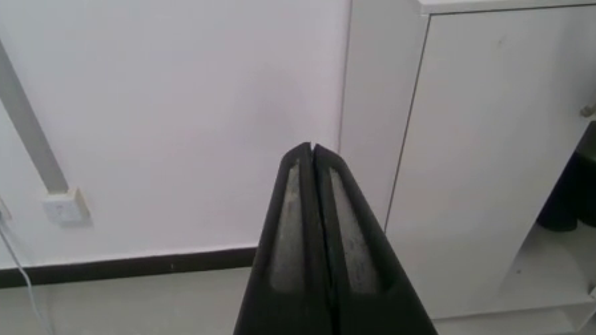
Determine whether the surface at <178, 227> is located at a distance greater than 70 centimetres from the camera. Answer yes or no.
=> Yes
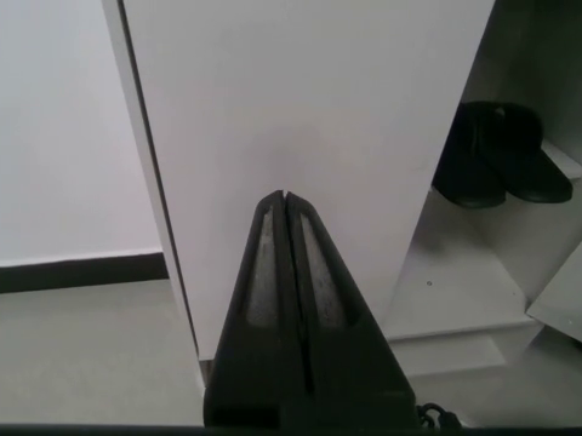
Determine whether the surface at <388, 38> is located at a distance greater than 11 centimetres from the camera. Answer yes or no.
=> Yes
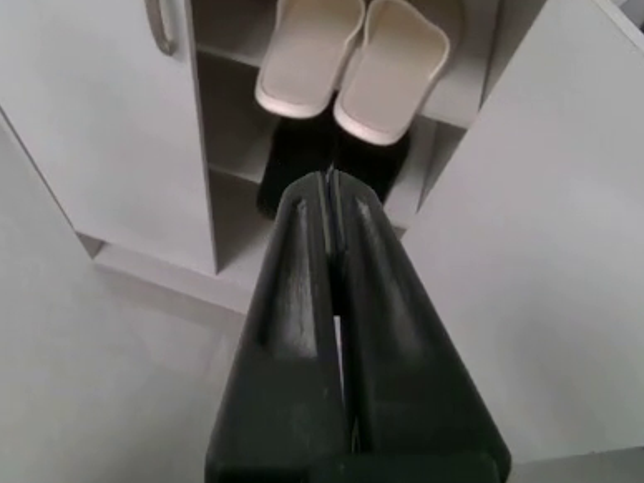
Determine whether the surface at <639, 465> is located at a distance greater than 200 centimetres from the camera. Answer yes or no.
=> No
